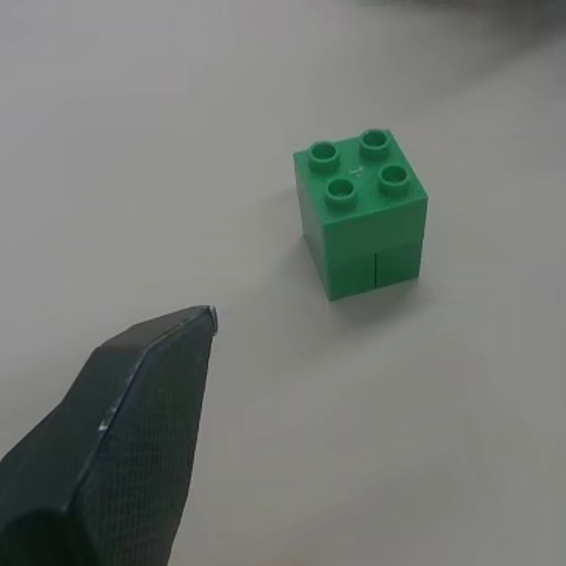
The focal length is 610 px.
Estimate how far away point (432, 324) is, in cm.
18.2
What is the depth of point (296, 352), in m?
0.18
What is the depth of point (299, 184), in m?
0.18
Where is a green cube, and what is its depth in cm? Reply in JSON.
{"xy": [358, 210], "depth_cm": 16.6}
